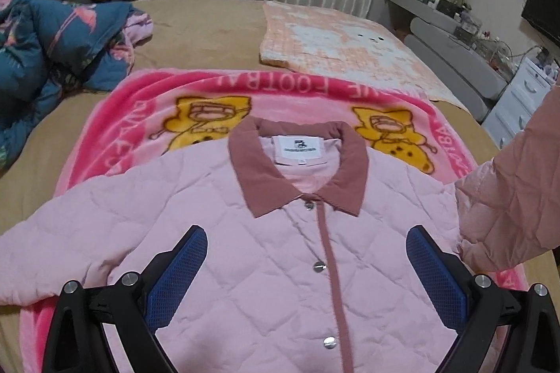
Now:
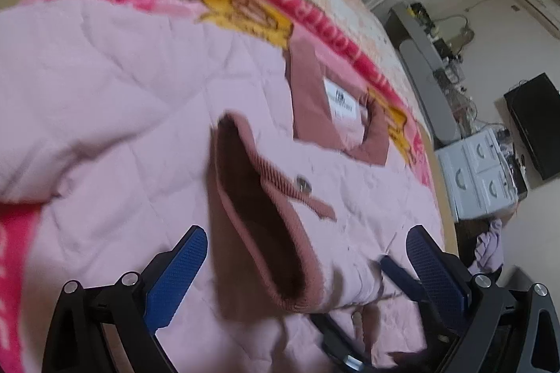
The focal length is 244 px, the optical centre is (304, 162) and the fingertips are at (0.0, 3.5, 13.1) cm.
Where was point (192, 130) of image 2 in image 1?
[162, 240]
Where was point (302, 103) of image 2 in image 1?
[246, 178]
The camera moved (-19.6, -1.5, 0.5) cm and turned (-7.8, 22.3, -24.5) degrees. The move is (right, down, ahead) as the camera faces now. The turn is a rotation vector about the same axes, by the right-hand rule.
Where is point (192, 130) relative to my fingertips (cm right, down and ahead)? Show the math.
Same point in image 1: (162, 240)
Lens distortion: too large to triangulate
Estimated depth ≈ 17.0 cm
Right of the camera ≈ -8.5 cm
Down from the camera ≈ -2.4 cm
From the fingertips = (right, down, depth) - fingertips = (-8.5, -2.4, 17.0) - (0.0, 3.5, 13.1) = (-8.5, -5.9, 3.9) cm
If I closed now, would that point be between the fingertips? no
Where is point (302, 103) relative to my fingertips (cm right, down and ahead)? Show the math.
Same point in image 1: (246, 178)
Lens distortion: small
Corrected for the turn = (246, 178) rotated by (7.8, -22.3, 24.5) degrees = (137, 91)
Shift in x = 137 - 302 = -165 px
Pixels from centre = 137 - 304 = -167 px
Depth = (focal length × move right - pixels from centre × move ahead) / shift = (244 × (-19.6) - (-167) × 0.5) / (-165) = (-4782.4 - (-83.5)) / (-165) = -4698.9 / (-165) = 28.5 cm
Right of the camera = (x - centre x) × depth / focal length = (302 - 304) × 28.5 / 244 = -0.2 cm
Down from the camera = (y - centre y) × depth / focal length = (103 - 162) × 28.5 / 244 = -6.9 cm
From the fingertips = (right, down, depth) - fingertips = (-0.2, -6.9, 28.5) - (0.0, 3.5, 13.1) = (-0.2, -10.4, 15.4) cm
If I closed now, would that point be between the fingertips? no
